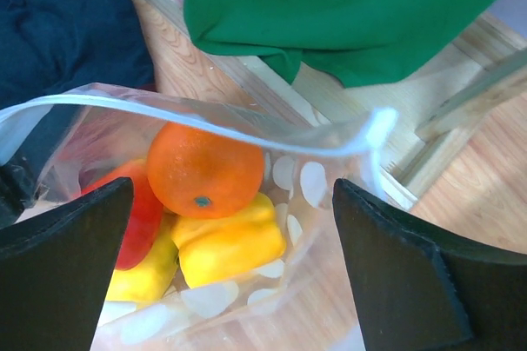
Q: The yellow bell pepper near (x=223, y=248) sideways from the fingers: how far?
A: That's 0.010 metres to the left.
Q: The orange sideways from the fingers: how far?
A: That's 0.017 metres to the left.
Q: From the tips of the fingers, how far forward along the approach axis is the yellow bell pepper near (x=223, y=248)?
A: About 0.014 metres.
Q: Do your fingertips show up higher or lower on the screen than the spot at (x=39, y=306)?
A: In the photo, the fingertips appear higher than the spot at (x=39, y=306).
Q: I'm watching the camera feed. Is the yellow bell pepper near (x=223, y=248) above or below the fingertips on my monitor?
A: The yellow bell pepper near (x=223, y=248) appears below the fingertips in the picture.
